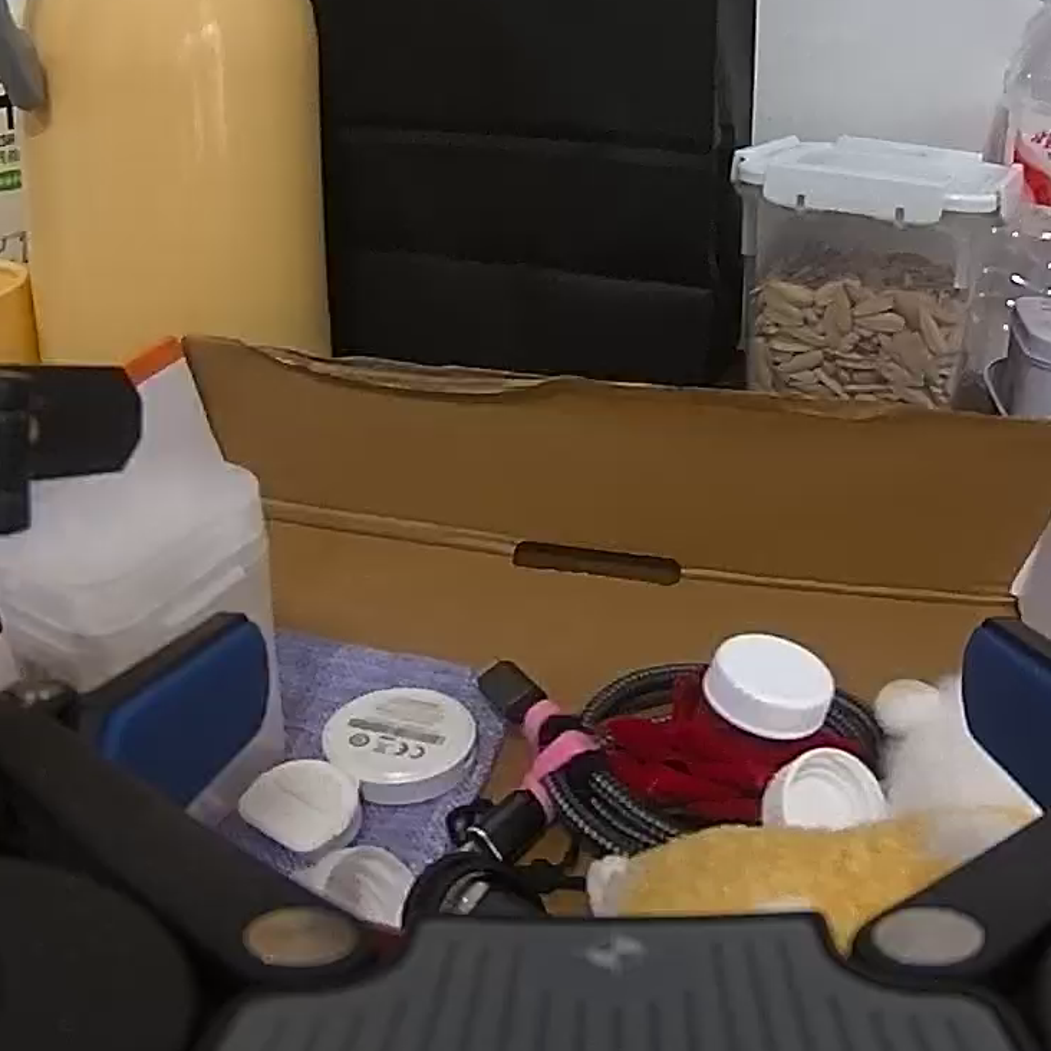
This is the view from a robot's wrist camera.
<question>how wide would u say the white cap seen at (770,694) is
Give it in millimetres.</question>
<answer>about 30mm</answer>
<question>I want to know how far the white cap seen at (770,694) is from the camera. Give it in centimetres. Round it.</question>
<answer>about 23cm</answer>
